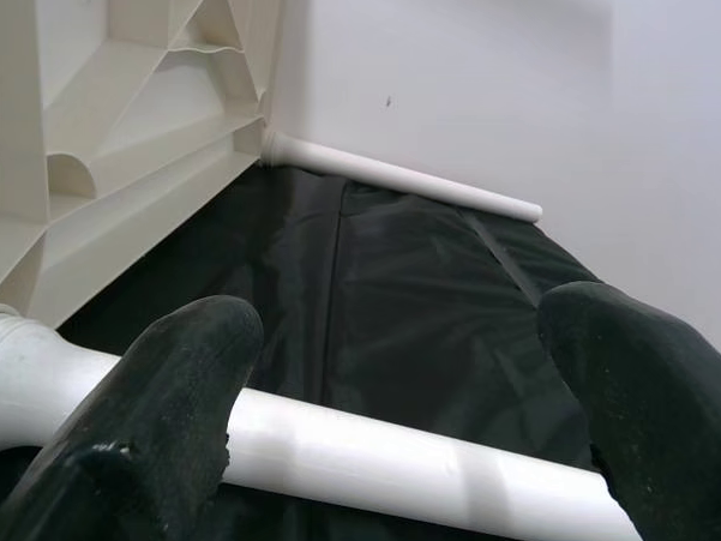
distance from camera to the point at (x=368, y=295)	33.9 centimetres.
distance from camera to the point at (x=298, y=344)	25.9 centimetres.
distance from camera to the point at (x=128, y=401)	6.1 centimetres.
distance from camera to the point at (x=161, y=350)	7.0 centimetres.
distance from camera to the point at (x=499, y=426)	24.5 centimetres.
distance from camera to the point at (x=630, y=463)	7.3 centimetres.
